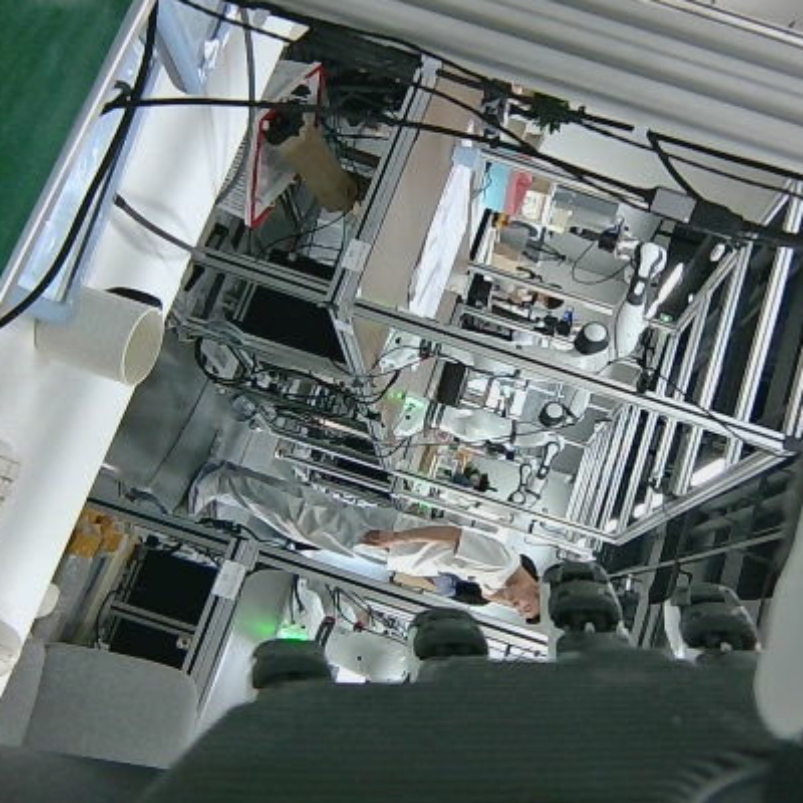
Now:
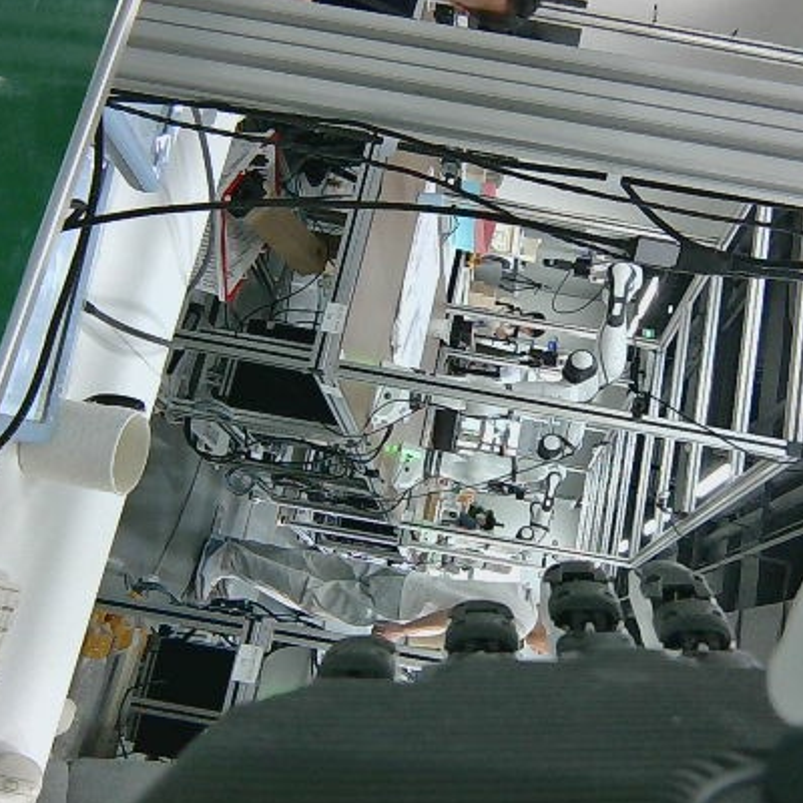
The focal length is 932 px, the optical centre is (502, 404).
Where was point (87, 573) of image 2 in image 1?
[85, 459]
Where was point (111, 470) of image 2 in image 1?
[122, 360]
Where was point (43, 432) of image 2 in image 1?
[61, 313]
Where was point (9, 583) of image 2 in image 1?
[11, 455]
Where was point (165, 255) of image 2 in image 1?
[199, 165]
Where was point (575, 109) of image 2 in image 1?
[613, 54]
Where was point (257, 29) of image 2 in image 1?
out of view
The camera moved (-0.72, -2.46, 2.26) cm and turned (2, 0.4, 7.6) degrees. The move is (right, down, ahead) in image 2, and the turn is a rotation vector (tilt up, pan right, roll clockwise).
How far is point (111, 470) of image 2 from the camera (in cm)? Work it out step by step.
In image 1: (122, 360)
Lens distortion: small
With the camera's turn undone = (122, 360) rotated by (-2, -0.4, -7.6) degrees = (114, 444)
Parallax in y = 444 - 470 = -26 px
Pixels from centre = 444 - 404 = 40 px
Depth = (focal length * move down - pixels from centre * move ahead) / parallax = (932 * (-2.46) - 40 * 2.26) / (-26) = (-2292.72 - 90.4) / (-26) = -2383.12 / (-26) = 91.7 cm
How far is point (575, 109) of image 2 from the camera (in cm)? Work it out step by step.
In image 1: (613, 54)
Lens distortion: small
With the camera's turn undone = (613, 54) rotated by (-2, -0.4, -7.6) degrees = (561, 80)
Parallax in y = 80 - 109 = -29 px
Pixels from centre = 80 - 404 = -324 px
Depth = (focal length * move down - pixels from centre * move ahead) / parallax = (932 * (-2.46) - (-324) * 2.26) / (-29) = (-2292.72 - (-732.24)) / (-29) = -1560.48 / (-29) = 53.8 cm
